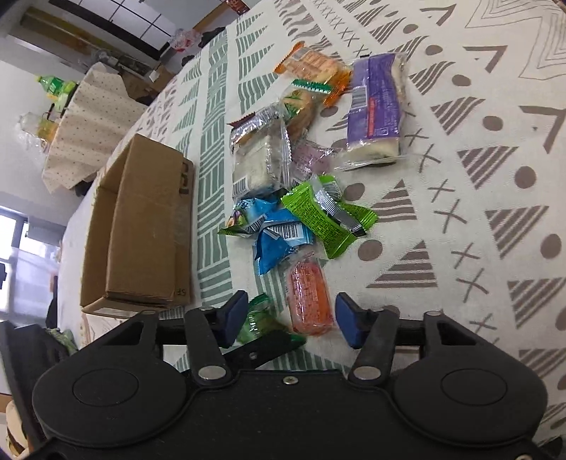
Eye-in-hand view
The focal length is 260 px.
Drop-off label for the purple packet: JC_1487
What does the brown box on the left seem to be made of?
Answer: It seems to be made of cardboard.
How far is the blue packet at <279, 241> from the purple bar at <374, 105> (millimetres)?
Answer: 122 millimeters
camera to the purple bar at <374, 105> distance pls
(Unit: millimetres)
Answer: 165 millimeters
Compared with the green packet at <261, 318>, is the patterned tablecloth at <460, 212> farther from the camera? (yes/no)
Answer: no
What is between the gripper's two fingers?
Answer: A small reddish-orange packet
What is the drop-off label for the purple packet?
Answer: The drop-off label for the purple packet is JC_1487.
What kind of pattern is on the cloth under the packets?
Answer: Geometric shapes, including striped triangles and dots
